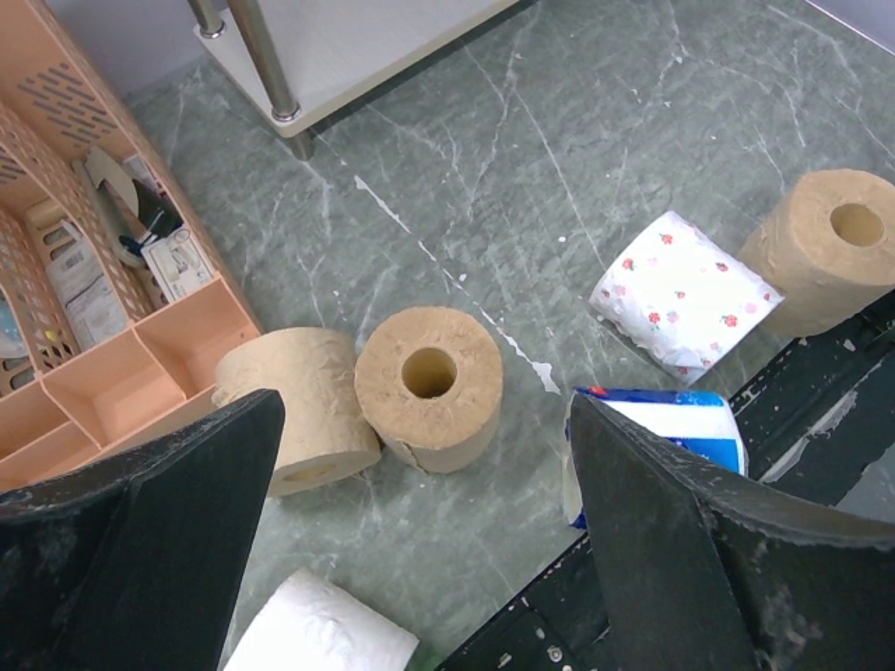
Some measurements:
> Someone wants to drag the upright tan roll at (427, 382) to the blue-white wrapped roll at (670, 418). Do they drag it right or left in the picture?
Right
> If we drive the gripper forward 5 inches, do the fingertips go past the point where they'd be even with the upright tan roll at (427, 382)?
No
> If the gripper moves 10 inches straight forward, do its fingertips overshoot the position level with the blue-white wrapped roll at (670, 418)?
Yes
